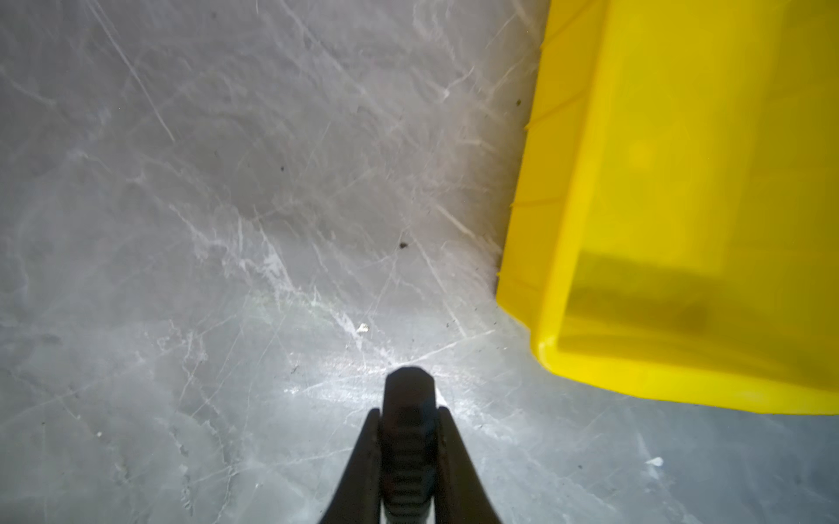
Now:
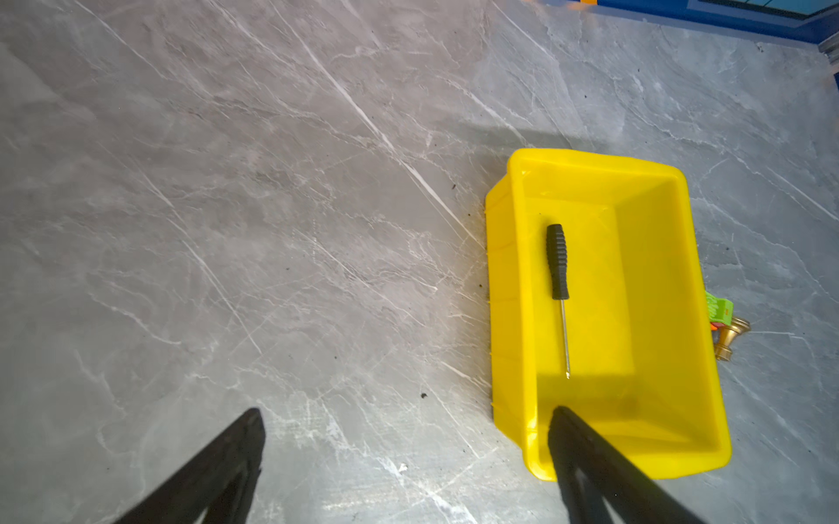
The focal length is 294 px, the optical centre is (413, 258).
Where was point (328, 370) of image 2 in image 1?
[270, 184]
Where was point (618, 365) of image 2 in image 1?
[698, 260]
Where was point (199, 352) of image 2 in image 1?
[85, 121]
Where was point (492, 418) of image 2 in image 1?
[494, 293]
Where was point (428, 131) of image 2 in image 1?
out of view
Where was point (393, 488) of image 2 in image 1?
[346, 349]
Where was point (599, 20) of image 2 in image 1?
out of view
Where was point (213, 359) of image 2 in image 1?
[106, 136]
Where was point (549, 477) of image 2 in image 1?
[565, 371]
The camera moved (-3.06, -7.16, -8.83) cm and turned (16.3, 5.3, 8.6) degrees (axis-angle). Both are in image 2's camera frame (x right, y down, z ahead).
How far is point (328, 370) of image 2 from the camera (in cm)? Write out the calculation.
Match in image 1: (270, 184)
Lens distortion: small
Corrected for the turn = (270, 184) rotated by (-16.3, -5.3, -8.6) degrees = (234, 292)
Parallax in x = 234 - 328 = -94 px
Pixels from centre = 234 - 413 = -179 px
Depth = (focal length · move right - pixels from centre · move ahead) / parallax = (294 · (-3.06) - (-179) · (-8.83)) / (-94) = (-899.64 - 1580.57) / (-94) = -2480.21 / (-94) = 26.4 cm
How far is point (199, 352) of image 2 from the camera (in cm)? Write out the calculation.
Match in image 1: (85, 121)
Lens distortion: small, but non-square pixels can throw off triangulation
Estimated depth ≈ 25.1 cm
